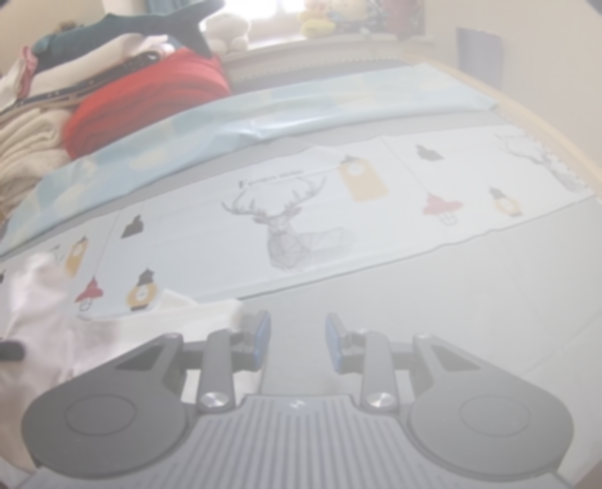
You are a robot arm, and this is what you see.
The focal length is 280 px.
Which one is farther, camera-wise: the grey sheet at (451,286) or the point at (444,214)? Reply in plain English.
Probably the point at (444,214).

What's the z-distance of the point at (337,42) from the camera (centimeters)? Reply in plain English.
101.1 centimetres.

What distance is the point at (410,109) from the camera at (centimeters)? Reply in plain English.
The point at (410,109) sits about 61.9 centimetres away.

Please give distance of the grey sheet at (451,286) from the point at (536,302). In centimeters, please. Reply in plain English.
approx 12.8 centimetres

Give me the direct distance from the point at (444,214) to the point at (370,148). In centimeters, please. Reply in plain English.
Around 22.8 centimetres, point to point.

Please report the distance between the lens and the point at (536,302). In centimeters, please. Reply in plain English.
That's 25.8 centimetres.

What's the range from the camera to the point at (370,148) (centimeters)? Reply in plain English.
Estimated at 53.5 centimetres.

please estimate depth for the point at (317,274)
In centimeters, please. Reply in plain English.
It's 35.6 centimetres away.

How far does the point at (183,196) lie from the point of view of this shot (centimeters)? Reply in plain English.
The point at (183,196) sits about 53.6 centimetres away.

